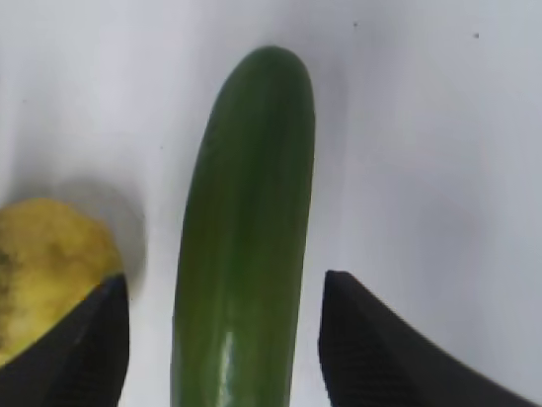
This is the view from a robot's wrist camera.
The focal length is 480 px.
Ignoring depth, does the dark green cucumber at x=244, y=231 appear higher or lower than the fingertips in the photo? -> Higher.
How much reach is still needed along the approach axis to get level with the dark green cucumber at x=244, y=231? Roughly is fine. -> About 0.05 metres.
